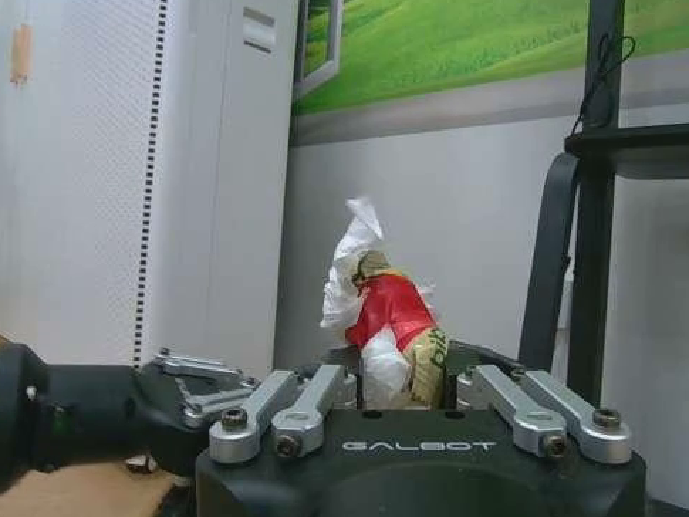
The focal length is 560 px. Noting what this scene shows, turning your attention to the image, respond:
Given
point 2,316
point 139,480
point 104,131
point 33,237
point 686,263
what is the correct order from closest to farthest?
point 686,263 < point 139,480 < point 104,131 < point 33,237 < point 2,316

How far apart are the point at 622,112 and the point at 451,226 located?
0.391 metres

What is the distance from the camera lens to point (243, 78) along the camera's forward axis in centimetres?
105.4

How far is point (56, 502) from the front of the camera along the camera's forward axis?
89.8cm

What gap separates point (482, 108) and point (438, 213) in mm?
233

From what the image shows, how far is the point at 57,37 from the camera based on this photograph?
1.466m

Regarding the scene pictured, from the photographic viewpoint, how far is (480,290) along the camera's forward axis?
1.085m

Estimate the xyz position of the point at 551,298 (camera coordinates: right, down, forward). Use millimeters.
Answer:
(257, 50, 680)

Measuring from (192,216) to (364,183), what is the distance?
465 millimetres

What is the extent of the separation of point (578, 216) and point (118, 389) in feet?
2.286

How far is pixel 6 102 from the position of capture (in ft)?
5.853

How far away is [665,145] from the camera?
58.3cm

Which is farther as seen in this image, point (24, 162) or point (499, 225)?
point (24, 162)

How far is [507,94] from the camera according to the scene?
3.432ft

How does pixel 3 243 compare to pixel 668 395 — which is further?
pixel 3 243

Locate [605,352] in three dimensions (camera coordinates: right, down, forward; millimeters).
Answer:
(434, 157, 907)

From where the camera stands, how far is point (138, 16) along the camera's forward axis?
3.358 feet
